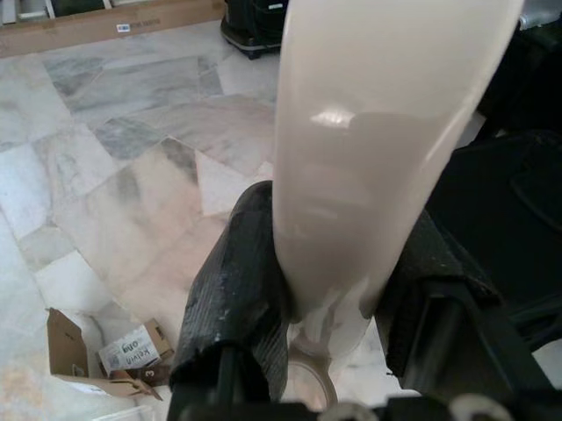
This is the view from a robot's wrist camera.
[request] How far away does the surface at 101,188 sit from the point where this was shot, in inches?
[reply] about 38.9 inches
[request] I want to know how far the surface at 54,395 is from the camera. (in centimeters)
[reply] about 68.3 centimeters
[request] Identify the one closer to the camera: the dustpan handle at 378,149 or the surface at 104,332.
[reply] the dustpan handle at 378,149
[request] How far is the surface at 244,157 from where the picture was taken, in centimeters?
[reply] about 106.9 centimeters
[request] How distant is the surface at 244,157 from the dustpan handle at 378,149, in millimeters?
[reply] about 993 millimeters
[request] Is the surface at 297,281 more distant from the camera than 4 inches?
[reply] nope
